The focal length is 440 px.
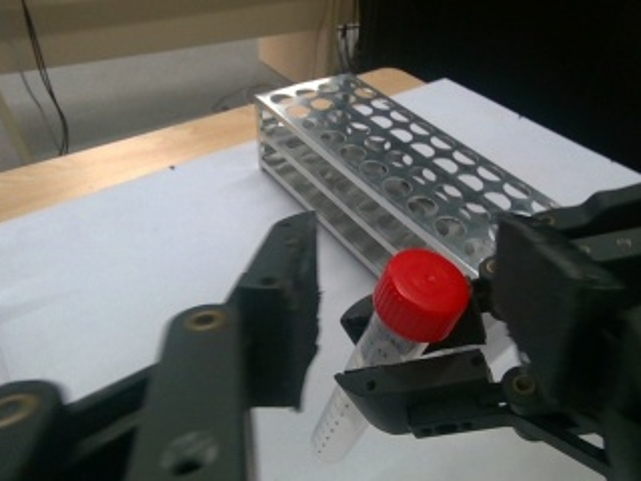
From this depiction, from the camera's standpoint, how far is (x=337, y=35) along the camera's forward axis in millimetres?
1777

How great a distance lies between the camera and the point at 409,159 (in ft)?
1.004

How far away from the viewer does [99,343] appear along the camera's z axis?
0.274 meters

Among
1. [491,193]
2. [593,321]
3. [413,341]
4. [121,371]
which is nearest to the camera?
[593,321]

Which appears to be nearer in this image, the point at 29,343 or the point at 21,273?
the point at 29,343

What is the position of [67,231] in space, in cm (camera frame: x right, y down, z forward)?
(-18.8, -0.7, 34.3)

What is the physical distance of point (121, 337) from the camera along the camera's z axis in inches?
10.93

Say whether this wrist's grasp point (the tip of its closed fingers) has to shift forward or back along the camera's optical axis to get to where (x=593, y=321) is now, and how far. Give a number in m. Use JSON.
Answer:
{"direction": "back", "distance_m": 0.042}

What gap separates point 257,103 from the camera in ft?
1.200

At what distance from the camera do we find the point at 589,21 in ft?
2.984

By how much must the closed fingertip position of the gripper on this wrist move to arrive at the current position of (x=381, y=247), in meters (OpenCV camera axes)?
(0.023, 0.003, 0.196)

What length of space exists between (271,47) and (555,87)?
150.3 centimetres

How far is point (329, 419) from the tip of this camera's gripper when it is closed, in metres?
0.069

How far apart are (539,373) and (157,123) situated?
6.226 ft

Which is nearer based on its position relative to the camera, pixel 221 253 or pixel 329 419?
pixel 329 419

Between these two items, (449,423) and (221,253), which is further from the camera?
(221,253)

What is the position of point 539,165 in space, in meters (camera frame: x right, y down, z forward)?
(0.237, -0.081, 0.448)

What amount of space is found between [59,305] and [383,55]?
1359 mm

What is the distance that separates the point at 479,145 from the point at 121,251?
370 millimetres

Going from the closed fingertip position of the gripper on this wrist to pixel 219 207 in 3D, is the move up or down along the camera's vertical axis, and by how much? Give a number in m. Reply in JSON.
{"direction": "up", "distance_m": 0.029}

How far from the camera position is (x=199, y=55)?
2.308 metres

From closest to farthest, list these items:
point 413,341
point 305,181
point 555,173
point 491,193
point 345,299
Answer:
1. point 413,341
2. point 491,193
3. point 345,299
4. point 305,181
5. point 555,173

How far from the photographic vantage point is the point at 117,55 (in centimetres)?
140.7

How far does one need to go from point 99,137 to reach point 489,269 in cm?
181.8

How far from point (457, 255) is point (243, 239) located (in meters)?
0.173

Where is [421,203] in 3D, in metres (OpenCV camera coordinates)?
(0.064, -0.023, 0.271)

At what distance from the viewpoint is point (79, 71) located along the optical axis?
2087 millimetres
